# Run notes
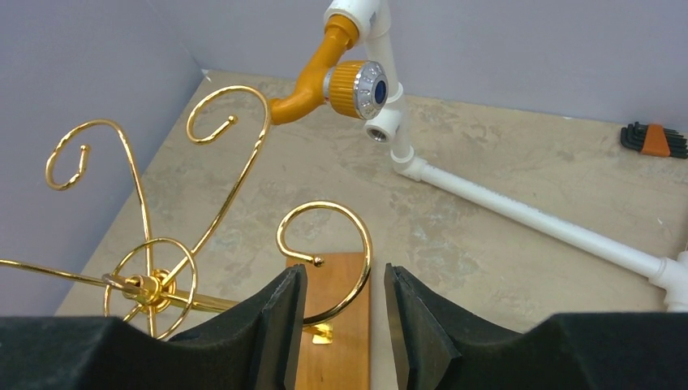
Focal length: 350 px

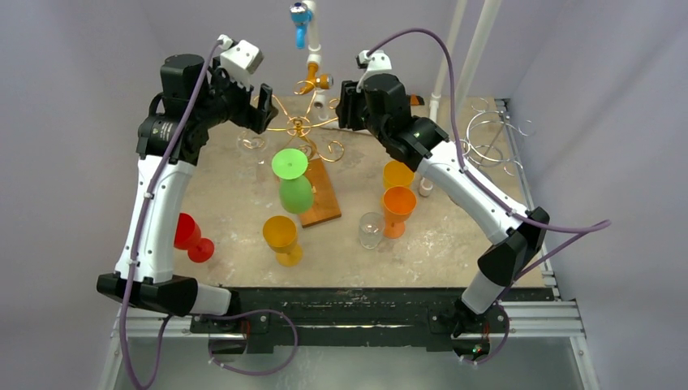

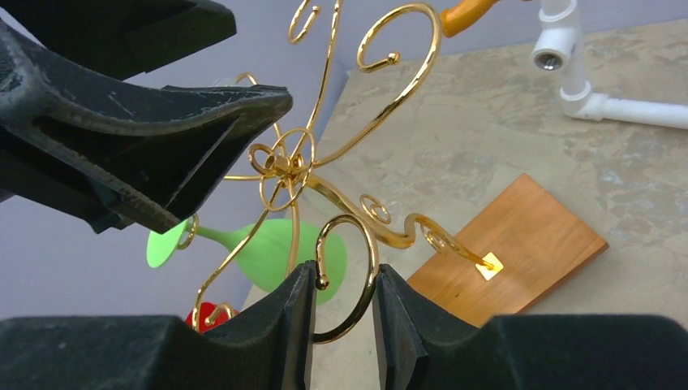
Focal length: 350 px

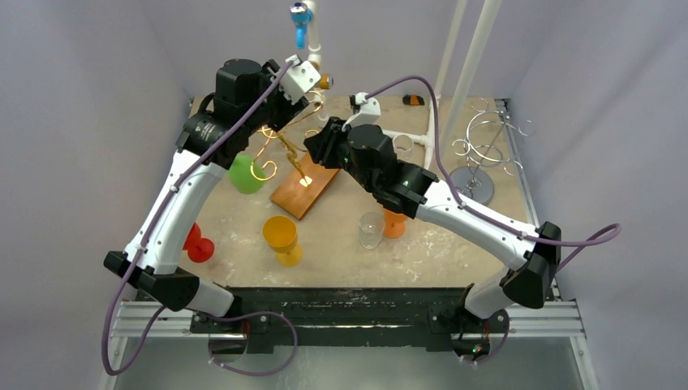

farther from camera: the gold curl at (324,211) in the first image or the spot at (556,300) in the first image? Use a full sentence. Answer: Of the gold curl at (324,211) in the first image and the spot at (556,300) in the first image, the more distant from the viewpoint is the gold curl at (324,211) in the first image.
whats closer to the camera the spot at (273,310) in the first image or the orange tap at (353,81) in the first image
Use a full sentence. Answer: Comparing the spot at (273,310) in the first image with the orange tap at (353,81) in the first image, the nearer to the camera is the spot at (273,310) in the first image.
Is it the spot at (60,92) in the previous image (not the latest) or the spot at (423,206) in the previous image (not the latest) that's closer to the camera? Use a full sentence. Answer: Of the spot at (60,92) in the previous image (not the latest) and the spot at (423,206) in the previous image (not the latest), the lower depth value goes to the spot at (60,92) in the previous image (not the latest).
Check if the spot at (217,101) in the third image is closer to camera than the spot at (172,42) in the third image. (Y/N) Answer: Y
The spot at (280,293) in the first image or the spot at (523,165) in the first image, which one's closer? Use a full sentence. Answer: When the spot at (523,165) in the first image and the spot at (280,293) in the first image are compared by distance to the camera, the closer is the spot at (280,293) in the first image.
